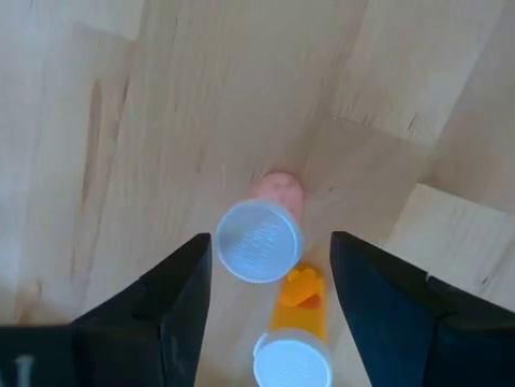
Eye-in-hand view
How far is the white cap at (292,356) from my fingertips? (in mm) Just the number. 34
